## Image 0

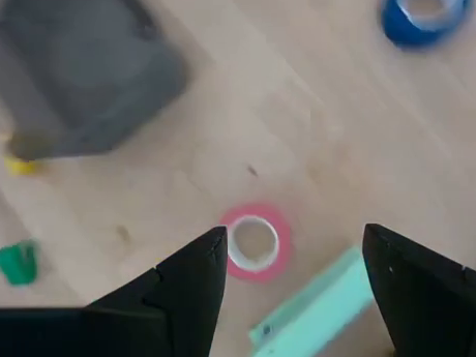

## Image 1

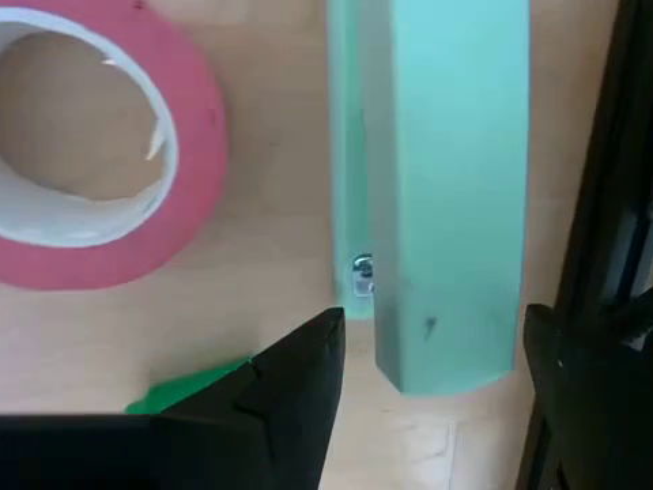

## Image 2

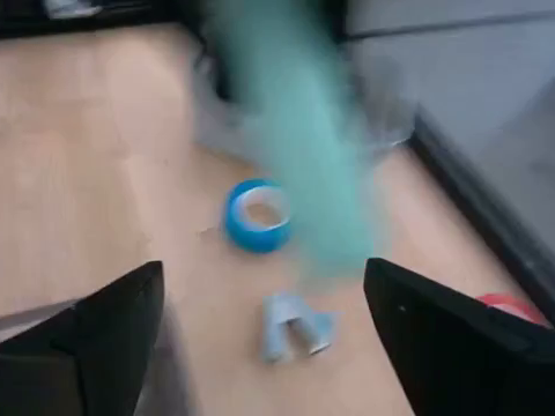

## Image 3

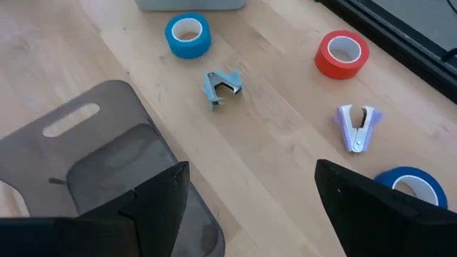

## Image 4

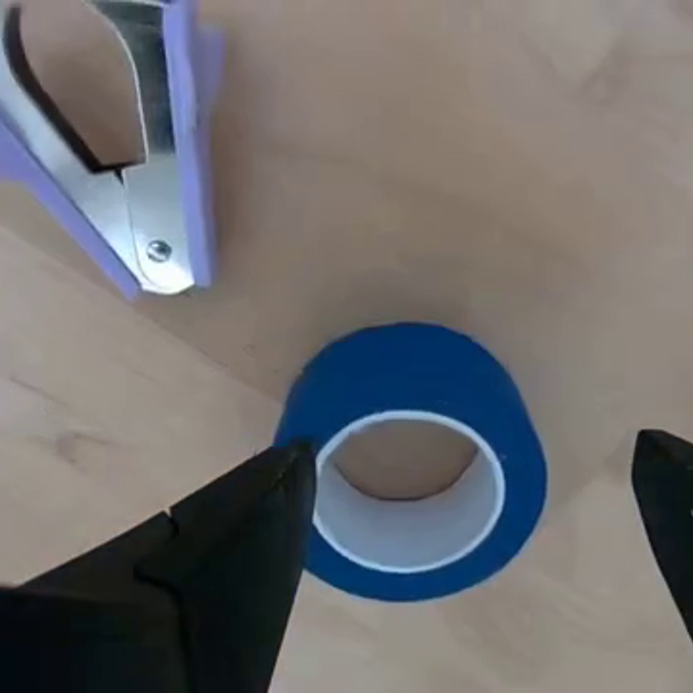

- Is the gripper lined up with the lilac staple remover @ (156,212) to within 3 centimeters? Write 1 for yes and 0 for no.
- 0
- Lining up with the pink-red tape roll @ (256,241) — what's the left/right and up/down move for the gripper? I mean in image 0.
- The sideways and vertical offset from the gripper's axis to the pink-red tape roll @ (256,241) is 1.6 centimeters left and 9.4 centimeters down.
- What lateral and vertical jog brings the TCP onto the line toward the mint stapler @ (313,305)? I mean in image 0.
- The end effector points straight at the mint stapler @ (313,305) after shifting 2.7 centimeters right and 11.7 centimeters down.
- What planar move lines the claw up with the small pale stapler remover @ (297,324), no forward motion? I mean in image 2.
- The gripper is lined up with the small pale stapler remover @ (297,324) once it moves 4.3 centimeters right and 12.4 centimeters down.
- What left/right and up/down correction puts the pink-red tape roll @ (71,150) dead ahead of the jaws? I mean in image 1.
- The alignment correction needed for the pink-red tape roll @ (71,150) in the gripper frame is 8.4 centimeters left and 4.2 centimeters up.
